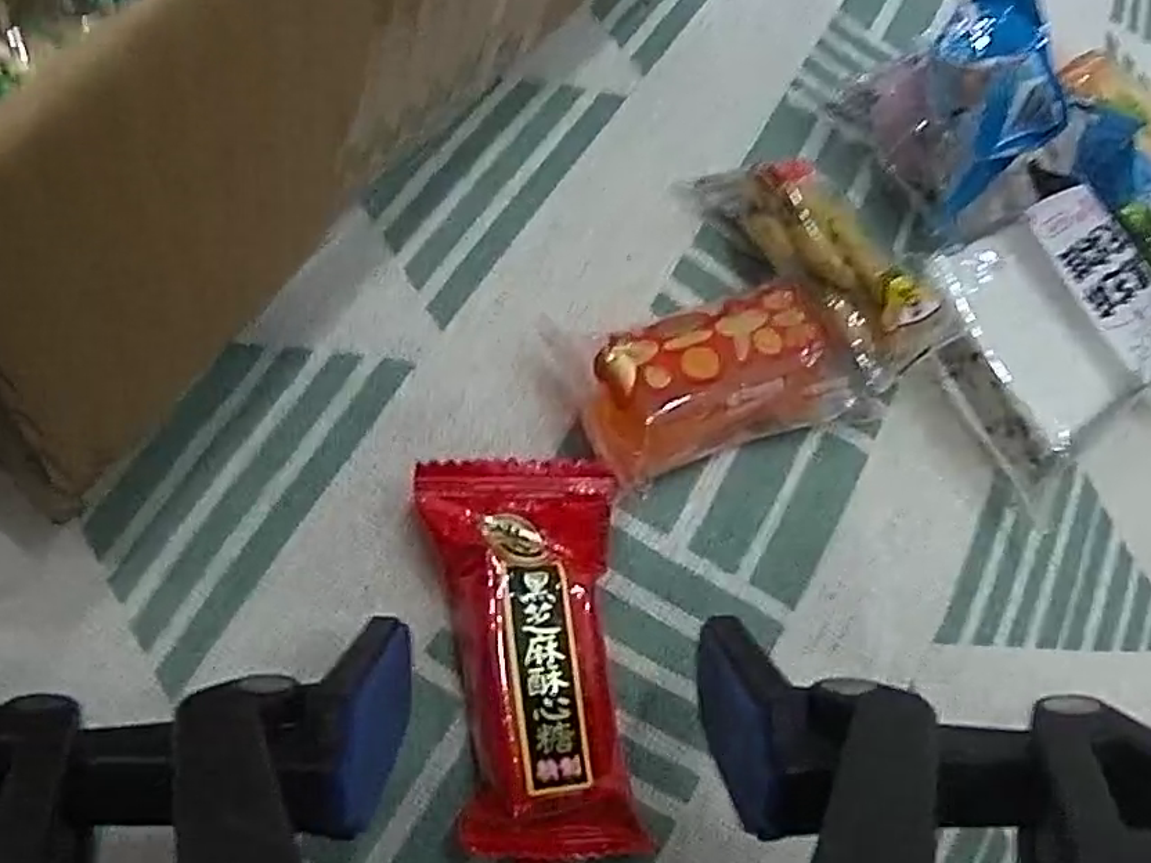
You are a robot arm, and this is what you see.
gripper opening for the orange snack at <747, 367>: 0.025 meters.
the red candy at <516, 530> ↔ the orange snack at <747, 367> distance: 0.050 meters.
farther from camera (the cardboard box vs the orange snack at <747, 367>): The orange snack.
